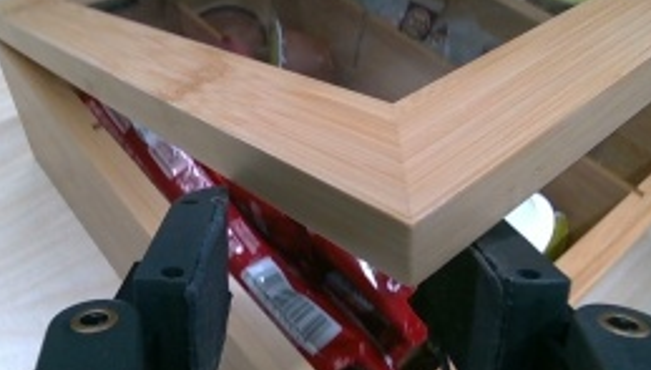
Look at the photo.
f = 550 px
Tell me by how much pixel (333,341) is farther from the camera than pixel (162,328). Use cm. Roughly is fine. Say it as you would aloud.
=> Nine centimetres
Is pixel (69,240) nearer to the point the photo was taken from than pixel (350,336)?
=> No
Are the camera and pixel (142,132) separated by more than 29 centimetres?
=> No
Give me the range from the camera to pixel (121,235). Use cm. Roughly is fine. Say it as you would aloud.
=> Nineteen centimetres
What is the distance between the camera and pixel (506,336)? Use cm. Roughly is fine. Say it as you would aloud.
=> Seven centimetres
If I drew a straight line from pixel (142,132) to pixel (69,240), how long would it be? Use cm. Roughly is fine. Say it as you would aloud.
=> Nine centimetres
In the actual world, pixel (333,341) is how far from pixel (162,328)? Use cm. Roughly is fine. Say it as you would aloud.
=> Ten centimetres
